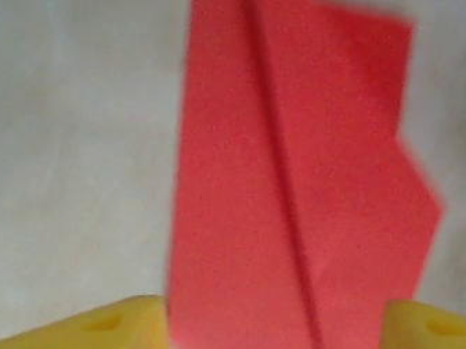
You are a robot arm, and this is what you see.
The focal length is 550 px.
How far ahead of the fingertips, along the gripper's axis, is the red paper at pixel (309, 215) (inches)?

About 3in.

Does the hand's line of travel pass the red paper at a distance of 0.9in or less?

Nope.

